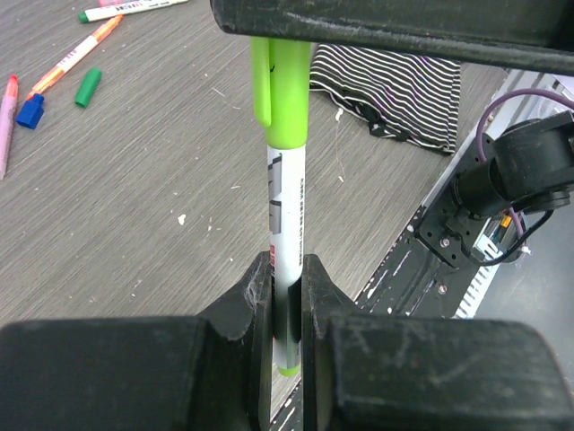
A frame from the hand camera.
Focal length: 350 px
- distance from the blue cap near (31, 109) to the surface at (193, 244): 19.4 centimeters
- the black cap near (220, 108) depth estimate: not in frame
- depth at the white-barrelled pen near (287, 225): 10.3 centimeters
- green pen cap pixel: (280, 94)
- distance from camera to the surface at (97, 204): 32.8 centimeters
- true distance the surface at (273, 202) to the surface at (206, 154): 29.0 centimeters
